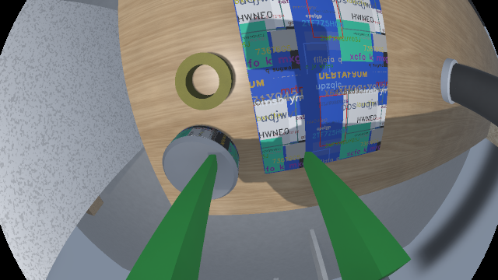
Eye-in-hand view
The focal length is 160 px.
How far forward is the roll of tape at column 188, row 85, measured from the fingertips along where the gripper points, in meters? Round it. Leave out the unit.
0.02
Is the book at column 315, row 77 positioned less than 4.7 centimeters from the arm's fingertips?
no
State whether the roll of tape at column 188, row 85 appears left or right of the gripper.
left
